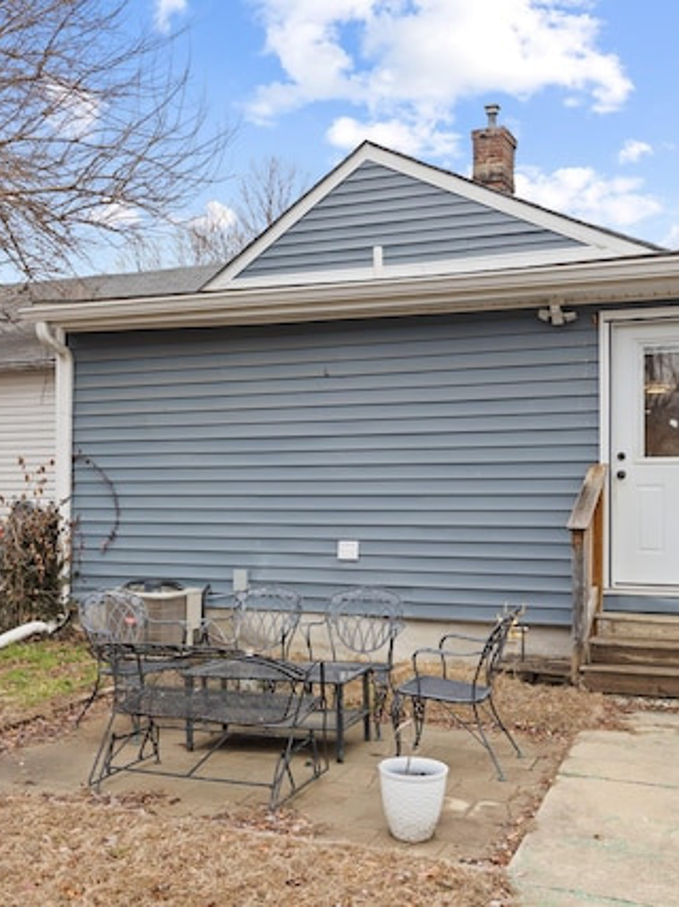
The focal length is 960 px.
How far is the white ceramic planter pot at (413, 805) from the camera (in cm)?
365.6
